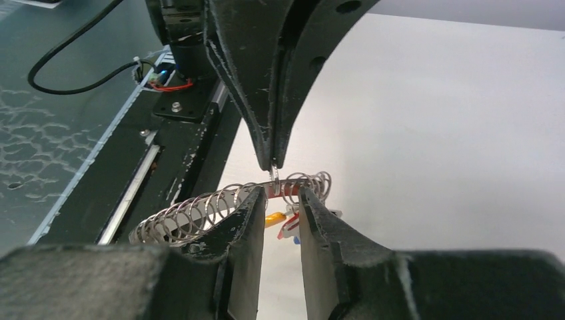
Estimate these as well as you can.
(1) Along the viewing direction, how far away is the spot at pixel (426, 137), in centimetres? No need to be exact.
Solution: 37 centimetres
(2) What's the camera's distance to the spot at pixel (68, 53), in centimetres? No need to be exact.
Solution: 47 centimetres
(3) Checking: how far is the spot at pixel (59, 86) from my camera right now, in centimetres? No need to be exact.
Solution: 42 centimetres
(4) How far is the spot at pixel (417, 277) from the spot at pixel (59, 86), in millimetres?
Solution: 539 millimetres
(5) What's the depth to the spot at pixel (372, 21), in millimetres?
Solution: 539 millimetres
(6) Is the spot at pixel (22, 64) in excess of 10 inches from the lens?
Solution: Yes
